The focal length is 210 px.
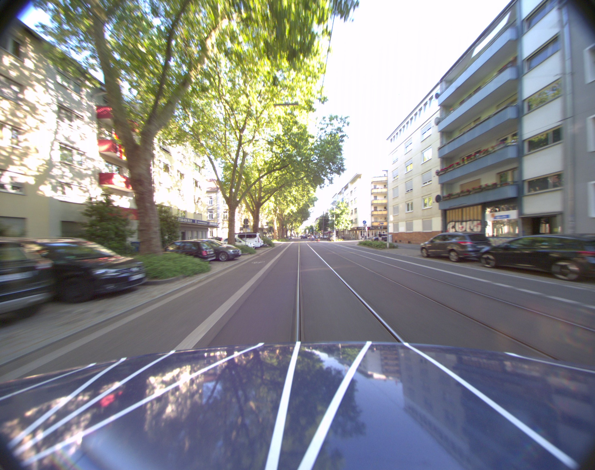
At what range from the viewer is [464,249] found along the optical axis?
11269mm

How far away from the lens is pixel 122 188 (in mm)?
18961

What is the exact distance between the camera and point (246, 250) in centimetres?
1883

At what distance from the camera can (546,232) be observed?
13.1 m

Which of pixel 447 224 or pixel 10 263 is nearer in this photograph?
pixel 10 263

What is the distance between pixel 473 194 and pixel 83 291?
78.1ft

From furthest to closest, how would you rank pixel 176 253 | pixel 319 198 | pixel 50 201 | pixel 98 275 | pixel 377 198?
pixel 319 198, pixel 377 198, pixel 50 201, pixel 176 253, pixel 98 275

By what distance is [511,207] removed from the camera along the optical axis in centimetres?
1573

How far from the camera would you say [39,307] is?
4.01 meters

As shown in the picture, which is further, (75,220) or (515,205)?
(75,220)

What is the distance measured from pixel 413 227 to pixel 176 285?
2833cm

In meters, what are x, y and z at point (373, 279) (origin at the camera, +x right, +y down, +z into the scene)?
(2.81, 1.56, 7.81)

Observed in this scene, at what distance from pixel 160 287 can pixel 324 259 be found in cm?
983

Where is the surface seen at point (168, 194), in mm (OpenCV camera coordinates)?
(-17299, -5724, 27701)

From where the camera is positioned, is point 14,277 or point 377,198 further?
point 377,198

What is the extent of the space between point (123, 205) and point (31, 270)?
808 inches

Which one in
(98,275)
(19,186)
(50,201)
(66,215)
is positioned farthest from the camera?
(66,215)

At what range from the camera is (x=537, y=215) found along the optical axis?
1322 centimetres

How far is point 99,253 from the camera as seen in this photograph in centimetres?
651

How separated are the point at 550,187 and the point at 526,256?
8.60 m

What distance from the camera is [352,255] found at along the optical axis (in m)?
17.1

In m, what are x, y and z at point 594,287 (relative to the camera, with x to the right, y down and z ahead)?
(9.66, 1.64, 6.82)

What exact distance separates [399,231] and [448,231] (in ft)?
33.6
